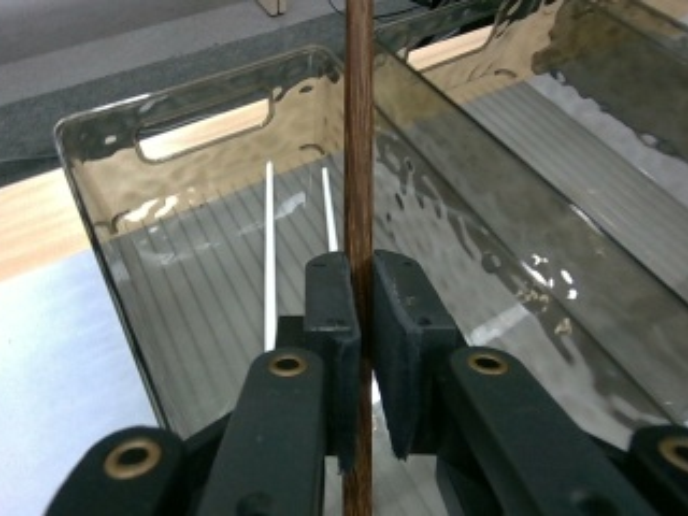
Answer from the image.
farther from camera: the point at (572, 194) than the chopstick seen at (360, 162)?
Yes.

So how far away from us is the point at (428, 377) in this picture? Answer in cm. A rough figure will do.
About 8 centimeters.

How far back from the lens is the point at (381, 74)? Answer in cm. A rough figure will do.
About 29 centimeters.

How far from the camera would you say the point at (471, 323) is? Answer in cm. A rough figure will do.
About 25 centimeters.

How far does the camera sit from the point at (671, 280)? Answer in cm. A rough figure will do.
About 29 centimeters.

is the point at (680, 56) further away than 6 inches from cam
Yes.

